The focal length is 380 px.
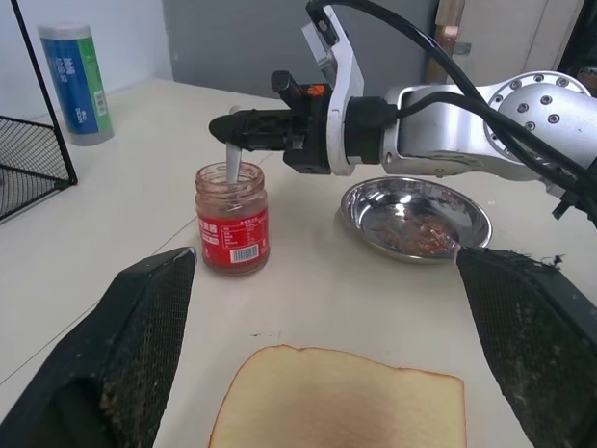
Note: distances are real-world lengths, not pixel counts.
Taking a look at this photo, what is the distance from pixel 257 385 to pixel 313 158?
15.2 centimetres

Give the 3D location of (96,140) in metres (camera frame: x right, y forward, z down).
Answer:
(-0.274, 0.513, -0.114)

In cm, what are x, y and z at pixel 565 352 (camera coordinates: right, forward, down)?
(4.4, 6.2, 2.1)

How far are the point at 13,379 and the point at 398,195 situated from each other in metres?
0.351

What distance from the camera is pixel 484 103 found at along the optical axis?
0.656 feet

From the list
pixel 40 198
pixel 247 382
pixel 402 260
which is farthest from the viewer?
pixel 40 198

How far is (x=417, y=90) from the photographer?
0.237 m

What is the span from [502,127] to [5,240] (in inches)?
15.89

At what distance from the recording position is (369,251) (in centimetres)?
34.2

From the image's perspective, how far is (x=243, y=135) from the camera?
290 millimetres

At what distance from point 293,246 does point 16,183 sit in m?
0.325

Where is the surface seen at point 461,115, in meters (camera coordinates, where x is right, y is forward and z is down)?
(0.096, 0.224, -0.064)

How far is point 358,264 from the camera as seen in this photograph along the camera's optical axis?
0.328 m

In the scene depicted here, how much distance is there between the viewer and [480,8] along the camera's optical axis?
2.417ft

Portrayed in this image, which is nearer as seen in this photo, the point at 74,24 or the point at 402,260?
the point at 402,260

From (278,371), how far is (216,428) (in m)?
0.046

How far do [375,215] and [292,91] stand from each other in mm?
177

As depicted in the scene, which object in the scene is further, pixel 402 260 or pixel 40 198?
pixel 40 198

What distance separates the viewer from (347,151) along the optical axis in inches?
10.16

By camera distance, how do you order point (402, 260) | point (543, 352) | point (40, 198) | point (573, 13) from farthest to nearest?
point (573, 13) > point (40, 198) > point (402, 260) > point (543, 352)

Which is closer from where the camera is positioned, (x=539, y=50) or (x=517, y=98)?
(x=517, y=98)

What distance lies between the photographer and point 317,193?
1.387 feet

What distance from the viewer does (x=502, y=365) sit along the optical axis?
0.080 metres
